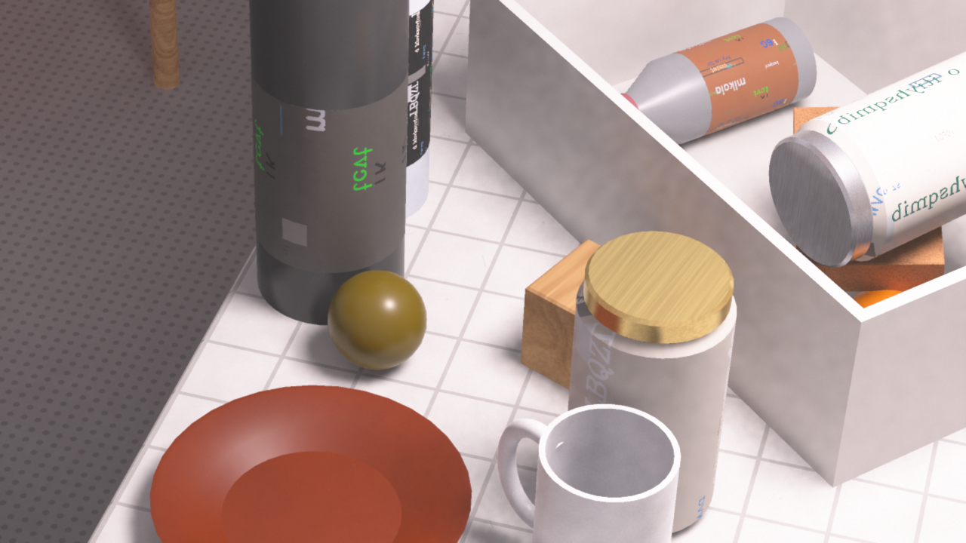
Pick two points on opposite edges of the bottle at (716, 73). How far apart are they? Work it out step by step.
True span ≈ 5.6 cm
Opposite edges: (705, 42), (735, 124)
Apparent span = √((735 - 705)² + (124 - 42)²) = 87 px
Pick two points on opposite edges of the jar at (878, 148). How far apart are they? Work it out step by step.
True span ≈ 8.2 cm
Opposite edges: (857, 99), (917, 236)
Apparent span = √((917 - 857)² + (236 - 99)²) = 150 px
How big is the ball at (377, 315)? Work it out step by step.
True span ≈ 5.6 cm
Opposite edges: (377, 270), (377, 369)
Apparent span = 369 - 270 = 99 px
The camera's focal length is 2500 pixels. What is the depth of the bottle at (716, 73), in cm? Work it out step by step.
Distance = focal length × true span / apparent span = 2500 × 5.6 / 87 = 160.9 cm
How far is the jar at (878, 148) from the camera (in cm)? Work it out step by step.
Distance = focal length × true span / apparent span = 2500 × 8.2 / 150 = 136.7 cm
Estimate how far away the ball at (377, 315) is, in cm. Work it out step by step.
Distance = focal length × true span / apparent span = 2500 × 5.6 / 99 = 141.4 cm
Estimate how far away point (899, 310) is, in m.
1.311
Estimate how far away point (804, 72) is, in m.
1.613
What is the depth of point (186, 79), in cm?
271.6
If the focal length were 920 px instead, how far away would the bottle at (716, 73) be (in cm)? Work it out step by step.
Distance = focal length × true span / apparent span = 920 × 5.6 / 87 = 59.2 cm
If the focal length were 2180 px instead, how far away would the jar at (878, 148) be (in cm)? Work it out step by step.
Distance = focal length × true span / apparent span = 2180 × 8.2 / 150 = 119.2 cm
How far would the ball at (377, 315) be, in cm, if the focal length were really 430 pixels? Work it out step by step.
Distance = focal length × true span / apparent span = 430 × 5.6 / 99 = 24.3 cm
